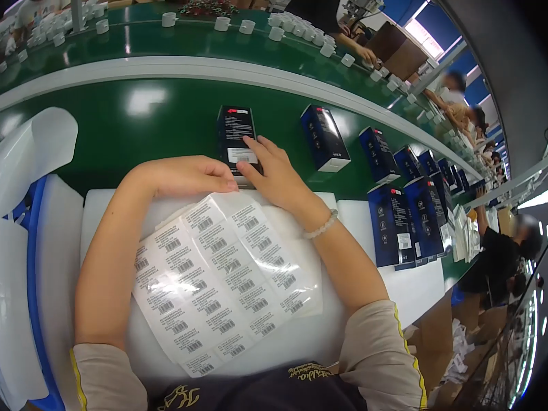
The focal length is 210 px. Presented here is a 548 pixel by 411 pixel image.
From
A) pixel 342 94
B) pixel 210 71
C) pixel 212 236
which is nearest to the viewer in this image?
pixel 212 236

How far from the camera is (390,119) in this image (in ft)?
2.632

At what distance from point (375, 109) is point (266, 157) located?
0.713 meters

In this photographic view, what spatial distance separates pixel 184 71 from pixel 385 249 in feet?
2.113

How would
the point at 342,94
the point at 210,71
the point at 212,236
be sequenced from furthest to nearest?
the point at 342,94, the point at 210,71, the point at 212,236

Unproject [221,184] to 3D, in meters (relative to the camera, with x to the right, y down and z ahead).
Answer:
(-0.066, -0.027, 0.261)

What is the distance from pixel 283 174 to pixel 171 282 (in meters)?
0.221

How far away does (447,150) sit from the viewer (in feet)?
3.471

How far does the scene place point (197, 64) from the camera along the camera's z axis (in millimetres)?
455

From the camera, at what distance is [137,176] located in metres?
0.196

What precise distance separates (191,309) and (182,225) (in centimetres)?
11.1

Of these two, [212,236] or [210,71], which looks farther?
[210,71]

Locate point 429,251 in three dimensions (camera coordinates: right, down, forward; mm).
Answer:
(336, 95, 353)

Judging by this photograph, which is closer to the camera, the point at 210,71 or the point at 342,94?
the point at 210,71

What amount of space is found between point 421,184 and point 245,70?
0.534 metres

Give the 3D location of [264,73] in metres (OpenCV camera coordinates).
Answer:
(-0.022, -0.385, 0.528)

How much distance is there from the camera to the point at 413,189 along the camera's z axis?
389mm

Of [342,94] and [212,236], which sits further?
[342,94]

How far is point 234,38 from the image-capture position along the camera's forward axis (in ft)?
2.185

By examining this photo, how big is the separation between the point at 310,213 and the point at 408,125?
3.095 ft

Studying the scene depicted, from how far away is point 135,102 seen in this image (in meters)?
0.940

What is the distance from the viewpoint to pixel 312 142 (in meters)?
0.495

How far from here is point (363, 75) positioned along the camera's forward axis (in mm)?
930
